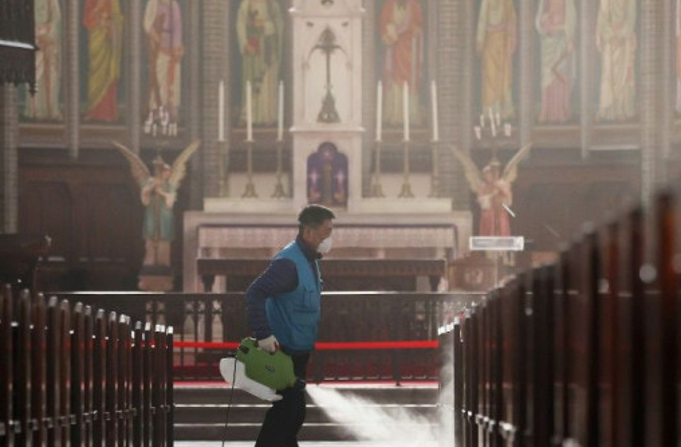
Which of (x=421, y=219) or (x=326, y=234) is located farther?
(x=421, y=219)

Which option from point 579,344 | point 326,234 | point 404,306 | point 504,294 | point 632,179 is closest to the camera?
point 579,344

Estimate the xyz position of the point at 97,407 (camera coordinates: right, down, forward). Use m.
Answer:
(-1.31, 0.99, 16.54)

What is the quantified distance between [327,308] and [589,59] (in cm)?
1661

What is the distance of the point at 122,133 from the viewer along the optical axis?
4544 centimetres

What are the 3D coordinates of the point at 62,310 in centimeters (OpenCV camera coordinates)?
(-133, 42, 1466)

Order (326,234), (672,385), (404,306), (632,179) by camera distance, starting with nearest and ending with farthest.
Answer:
1. (672,385)
2. (326,234)
3. (404,306)
4. (632,179)

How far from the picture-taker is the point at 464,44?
150 ft

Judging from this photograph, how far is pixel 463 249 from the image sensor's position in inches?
1457

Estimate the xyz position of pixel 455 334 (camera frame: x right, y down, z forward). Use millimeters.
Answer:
(708, 688, 18970)

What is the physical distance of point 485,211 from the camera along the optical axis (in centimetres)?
4057

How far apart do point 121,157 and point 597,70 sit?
708 centimetres

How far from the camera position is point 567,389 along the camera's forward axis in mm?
9088

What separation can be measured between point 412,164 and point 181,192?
344 centimetres

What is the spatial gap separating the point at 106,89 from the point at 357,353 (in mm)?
17660

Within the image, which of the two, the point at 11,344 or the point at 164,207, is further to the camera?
the point at 164,207

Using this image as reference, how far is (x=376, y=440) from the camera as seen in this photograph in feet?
83.3

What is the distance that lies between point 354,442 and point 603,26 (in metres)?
20.6

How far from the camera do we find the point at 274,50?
1822 inches

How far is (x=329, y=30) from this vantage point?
3853 centimetres

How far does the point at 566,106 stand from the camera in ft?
148

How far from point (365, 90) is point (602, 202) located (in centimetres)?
416

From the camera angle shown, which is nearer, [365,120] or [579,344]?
[579,344]
